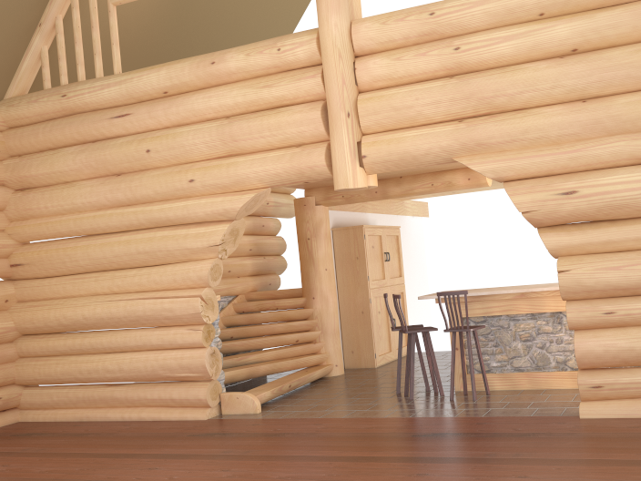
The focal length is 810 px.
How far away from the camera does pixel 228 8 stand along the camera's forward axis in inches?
561

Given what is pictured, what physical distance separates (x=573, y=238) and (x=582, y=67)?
170 cm

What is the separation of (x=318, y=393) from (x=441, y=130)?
4400 millimetres

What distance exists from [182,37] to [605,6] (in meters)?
7.69

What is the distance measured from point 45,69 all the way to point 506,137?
6.52m

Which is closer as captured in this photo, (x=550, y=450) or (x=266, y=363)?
(x=550, y=450)

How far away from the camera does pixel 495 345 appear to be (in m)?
10.2

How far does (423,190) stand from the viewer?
12291 mm

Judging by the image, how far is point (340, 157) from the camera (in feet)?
29.7

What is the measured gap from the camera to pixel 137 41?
42.4 feet

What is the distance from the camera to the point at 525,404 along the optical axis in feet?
29.5

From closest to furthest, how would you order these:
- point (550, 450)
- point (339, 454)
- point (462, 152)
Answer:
point (550, 450), point (339, 454), point (462, 152)

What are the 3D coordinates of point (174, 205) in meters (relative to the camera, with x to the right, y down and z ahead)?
(-1.83, -0.44, 10.19)

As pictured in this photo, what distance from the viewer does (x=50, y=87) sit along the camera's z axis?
1130cm

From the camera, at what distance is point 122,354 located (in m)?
10.6

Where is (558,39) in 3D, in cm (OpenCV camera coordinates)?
(242, -204, 822)

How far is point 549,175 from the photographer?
833 cm

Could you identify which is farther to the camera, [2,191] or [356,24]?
[2,191]

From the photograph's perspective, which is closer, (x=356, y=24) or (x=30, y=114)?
(x=356, y=24)

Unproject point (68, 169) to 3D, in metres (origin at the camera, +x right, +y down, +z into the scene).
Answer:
(-3.34, -0.93, 10.87)

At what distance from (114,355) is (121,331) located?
0.34 metres

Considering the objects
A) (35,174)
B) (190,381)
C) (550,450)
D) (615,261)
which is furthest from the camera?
(35,174)

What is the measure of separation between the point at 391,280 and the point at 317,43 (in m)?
6.06
